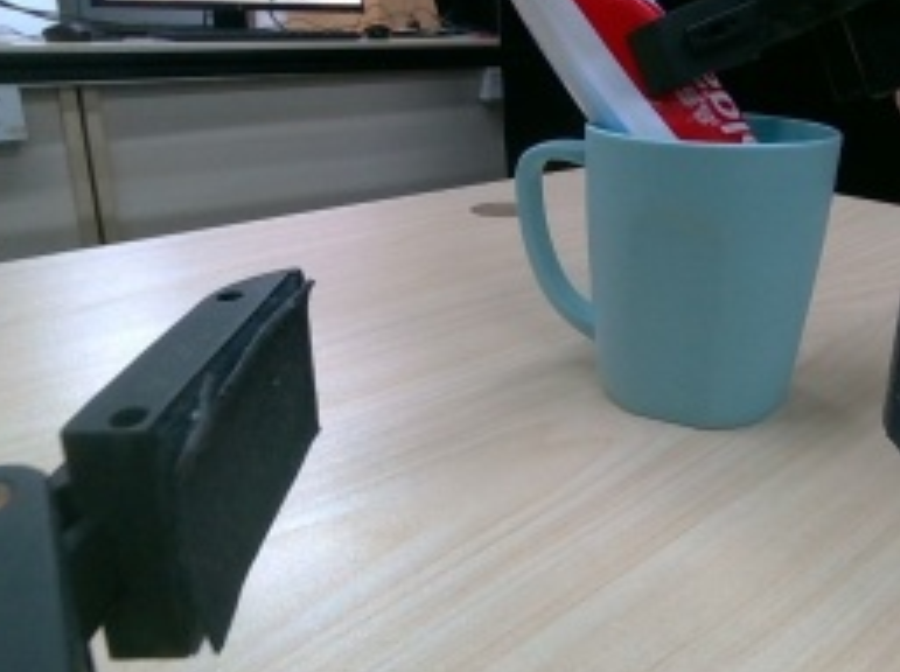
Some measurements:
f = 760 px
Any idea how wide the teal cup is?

I'd estimate 10.0 centimetres.

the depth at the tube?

Roughly 25.2 centimetres.

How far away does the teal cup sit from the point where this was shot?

About 23.7 centimetres from the camera.

